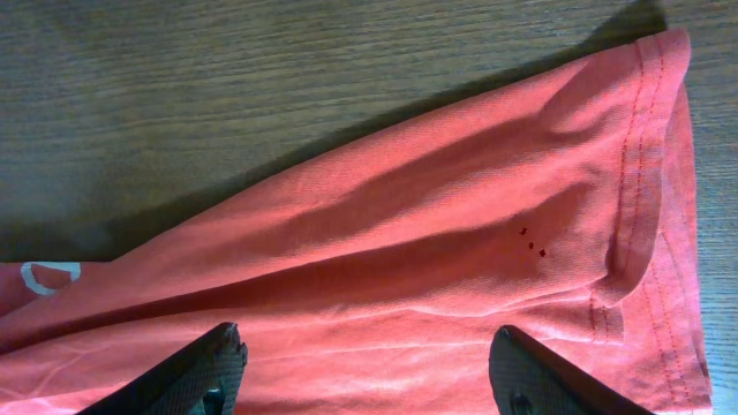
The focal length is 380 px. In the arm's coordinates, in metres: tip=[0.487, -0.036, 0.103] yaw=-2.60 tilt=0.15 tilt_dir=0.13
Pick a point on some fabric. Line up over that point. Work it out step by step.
Fabric: pixel (498, 214)
Spot straight below the gripper: (394, 210)
Gap right in the picture ~ 0.051 m
Gap up in the picture ~ -0.003 m
Picture right, in the arm's axes = (cos(yaw), sin(yaw)) = (cos(-2.60), sin(-2.60)) = (-0.857, -0.516)
Picture up, in the arm's axes = (-sin(yaw), cos(yaw)) = (0.516, -0.857)
Move = gap right * picture right + gap up * picture up = 0.051 * (-0.857, -0.516) + (-0.003) * (0.516, -0.857) = (-0.045, -0.024) m
Goal = tip + move = (0.487, -0.036) + (-0.045, -0.024) = (0.442, -0.060) m
Distance to move = sqrt((-0.045)**2 + (-0.024)**2) = 0.051 m
Lined up before the move (within 0.02 m)? 0.051 >= 0.02, so no
